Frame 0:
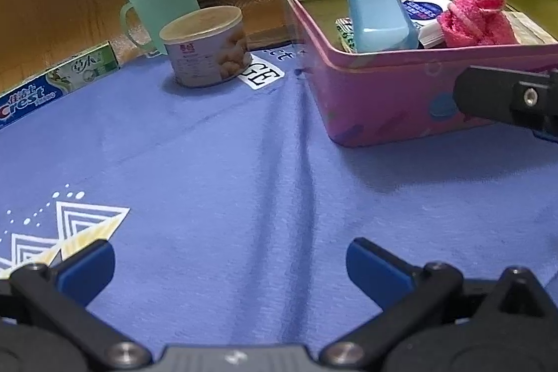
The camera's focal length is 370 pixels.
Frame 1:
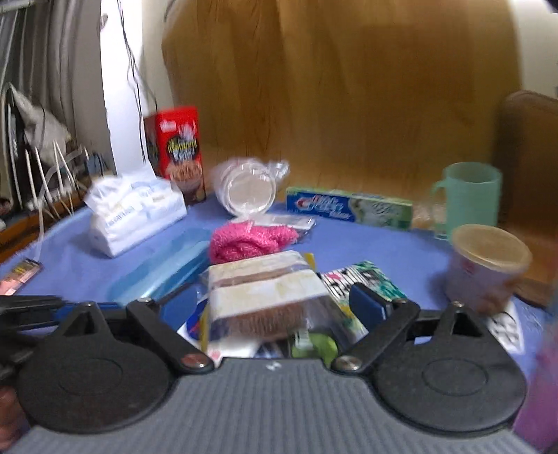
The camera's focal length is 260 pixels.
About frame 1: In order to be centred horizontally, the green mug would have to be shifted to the left.
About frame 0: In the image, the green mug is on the left.
